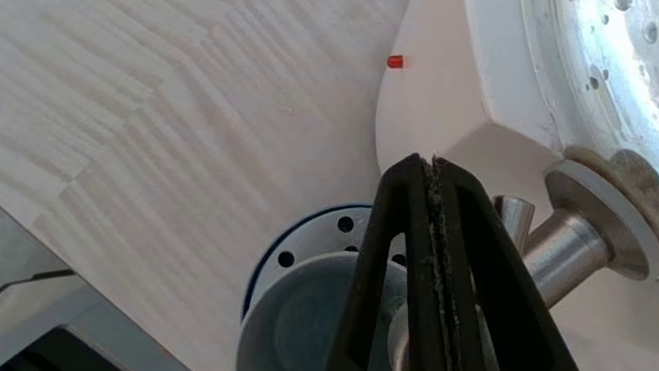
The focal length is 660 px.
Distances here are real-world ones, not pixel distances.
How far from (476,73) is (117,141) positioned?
279 millimetres

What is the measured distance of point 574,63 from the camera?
0.140m

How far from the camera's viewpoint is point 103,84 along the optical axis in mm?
383

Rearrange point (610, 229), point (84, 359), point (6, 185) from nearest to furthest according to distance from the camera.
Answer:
point (610, 229) → point (6, 185) → point (84, 359)

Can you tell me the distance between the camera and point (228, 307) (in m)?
0.373

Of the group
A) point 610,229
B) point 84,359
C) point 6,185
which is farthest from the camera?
point 84,359

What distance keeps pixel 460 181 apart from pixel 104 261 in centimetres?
30.1

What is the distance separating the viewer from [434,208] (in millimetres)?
115

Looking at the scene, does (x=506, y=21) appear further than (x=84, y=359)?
No

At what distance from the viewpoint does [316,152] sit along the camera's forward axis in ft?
1.258

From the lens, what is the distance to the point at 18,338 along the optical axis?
862 mm

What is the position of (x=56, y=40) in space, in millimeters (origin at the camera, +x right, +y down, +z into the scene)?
(-156, -83, 385)

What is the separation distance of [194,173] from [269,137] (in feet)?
0.156

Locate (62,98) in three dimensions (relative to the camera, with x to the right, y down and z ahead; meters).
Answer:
(-0.151, -0.049, 0.382)

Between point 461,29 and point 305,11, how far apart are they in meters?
0.251

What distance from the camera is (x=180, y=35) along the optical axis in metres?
0.388

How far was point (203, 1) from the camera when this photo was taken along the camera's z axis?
0.390 meters

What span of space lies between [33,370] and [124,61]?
0.660 metres

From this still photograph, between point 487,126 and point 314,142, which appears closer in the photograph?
point 487,126

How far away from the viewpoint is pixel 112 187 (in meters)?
0.378

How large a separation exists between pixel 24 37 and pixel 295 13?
0.506 ft

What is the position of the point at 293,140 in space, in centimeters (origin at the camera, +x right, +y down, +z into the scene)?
(-2.1, -2.6, 38.4)

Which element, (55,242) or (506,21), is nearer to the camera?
(506,21)
